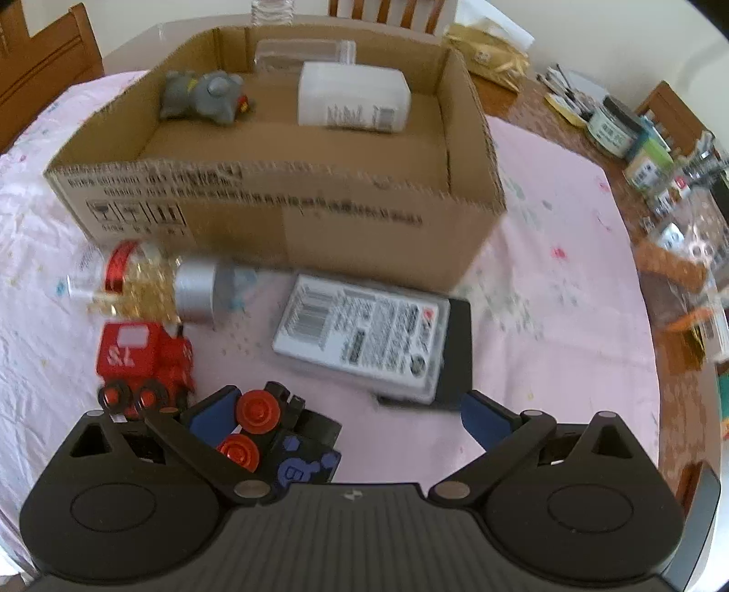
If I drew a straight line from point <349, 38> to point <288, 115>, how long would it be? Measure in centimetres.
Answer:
11.6 centimetres
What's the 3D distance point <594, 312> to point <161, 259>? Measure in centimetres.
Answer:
29.2 centimetres
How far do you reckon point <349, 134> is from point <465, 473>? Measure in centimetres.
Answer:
24.6 centimetres
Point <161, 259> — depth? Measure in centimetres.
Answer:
14.6 centimetres
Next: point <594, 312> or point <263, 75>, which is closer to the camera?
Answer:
Point <594, 312>
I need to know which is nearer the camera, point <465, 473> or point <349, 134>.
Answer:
Point <465, 473>
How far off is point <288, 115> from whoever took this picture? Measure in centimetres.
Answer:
24.2 centimetres
